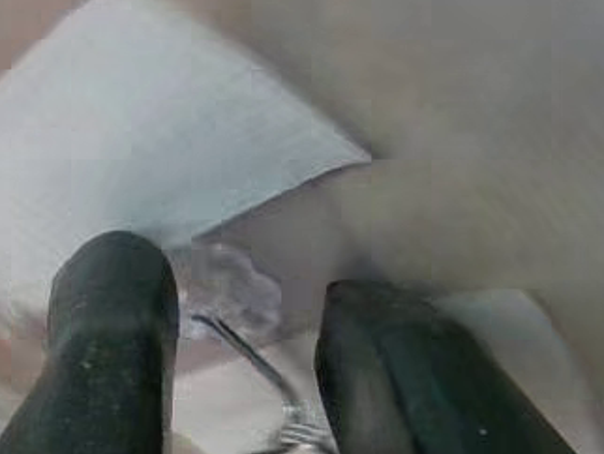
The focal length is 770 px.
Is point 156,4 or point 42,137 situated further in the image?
point 42,137

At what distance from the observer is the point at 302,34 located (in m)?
0.084

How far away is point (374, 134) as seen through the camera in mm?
88

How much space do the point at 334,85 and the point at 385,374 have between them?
3.2cm

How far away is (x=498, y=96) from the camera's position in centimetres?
8.0

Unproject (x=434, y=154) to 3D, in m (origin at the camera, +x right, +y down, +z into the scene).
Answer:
(0.014, -0.008, 0.087)

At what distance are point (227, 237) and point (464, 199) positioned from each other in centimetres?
3.4

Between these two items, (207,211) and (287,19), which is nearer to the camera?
(287,19)

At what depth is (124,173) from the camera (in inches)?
4.20

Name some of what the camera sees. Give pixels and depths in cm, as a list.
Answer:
- taped hook (229,291): 11.5 cm

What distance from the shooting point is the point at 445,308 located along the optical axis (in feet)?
0.331

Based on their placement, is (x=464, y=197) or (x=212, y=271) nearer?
(x=464, y=197)

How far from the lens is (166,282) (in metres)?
0.102

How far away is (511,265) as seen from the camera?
0.304 feet

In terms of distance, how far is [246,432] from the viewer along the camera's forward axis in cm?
13.8

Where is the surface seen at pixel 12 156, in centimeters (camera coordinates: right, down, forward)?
(-4.5, -1.1, 11.4)

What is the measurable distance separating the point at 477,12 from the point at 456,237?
28 millimetres
